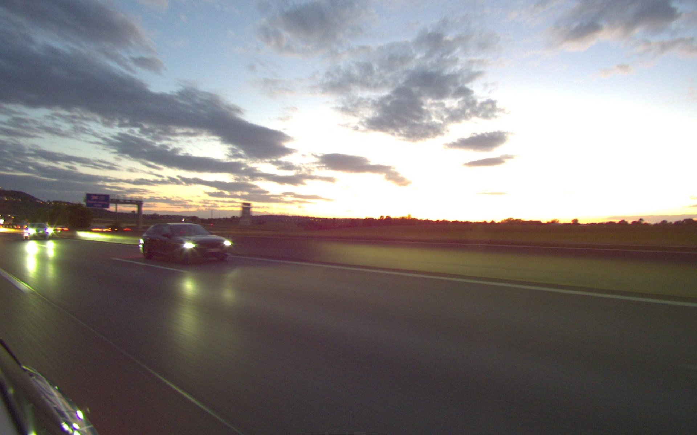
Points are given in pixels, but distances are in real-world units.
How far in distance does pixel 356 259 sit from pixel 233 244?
7638mm

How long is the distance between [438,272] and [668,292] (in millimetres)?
4692

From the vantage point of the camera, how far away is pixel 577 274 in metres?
7.91

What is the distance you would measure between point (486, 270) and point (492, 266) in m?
0.15

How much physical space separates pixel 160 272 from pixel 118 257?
7222mm

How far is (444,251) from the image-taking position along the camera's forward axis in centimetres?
1006

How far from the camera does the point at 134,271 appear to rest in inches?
443

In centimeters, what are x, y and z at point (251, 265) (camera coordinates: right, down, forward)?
(-310, 163, 1230)

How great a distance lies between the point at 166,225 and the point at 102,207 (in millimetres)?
74161

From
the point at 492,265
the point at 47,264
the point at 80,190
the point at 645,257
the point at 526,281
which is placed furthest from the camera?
the point at 80,190

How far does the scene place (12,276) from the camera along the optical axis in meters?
10.4

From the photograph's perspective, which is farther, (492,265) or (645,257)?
(492,265)

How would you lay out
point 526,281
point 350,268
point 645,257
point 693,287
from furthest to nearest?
point 350,268
point 526,281
point 645,257
point 693,287

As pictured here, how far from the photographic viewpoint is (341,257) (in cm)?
1250

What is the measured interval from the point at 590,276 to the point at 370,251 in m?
6.00

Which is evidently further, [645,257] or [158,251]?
[158,251]

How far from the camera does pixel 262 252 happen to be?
50.8ft

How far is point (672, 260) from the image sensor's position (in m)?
6.96

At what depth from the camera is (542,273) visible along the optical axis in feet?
27.3

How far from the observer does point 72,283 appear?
29.8ft

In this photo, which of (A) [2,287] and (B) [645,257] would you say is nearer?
(B) [645,257]

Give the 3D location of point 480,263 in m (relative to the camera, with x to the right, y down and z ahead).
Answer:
(3.55, 1.20, 9.38)

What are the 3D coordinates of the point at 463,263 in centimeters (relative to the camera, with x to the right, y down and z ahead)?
(320, 123, 962)
